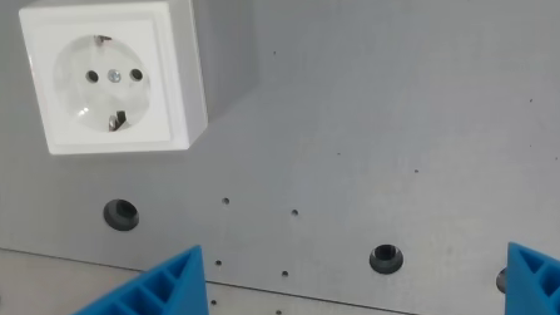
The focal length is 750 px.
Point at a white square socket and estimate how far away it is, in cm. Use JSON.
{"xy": [114, 55], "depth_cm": 32.4}
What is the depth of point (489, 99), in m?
0.368
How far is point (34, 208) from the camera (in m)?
0.394
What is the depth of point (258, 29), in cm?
35.4
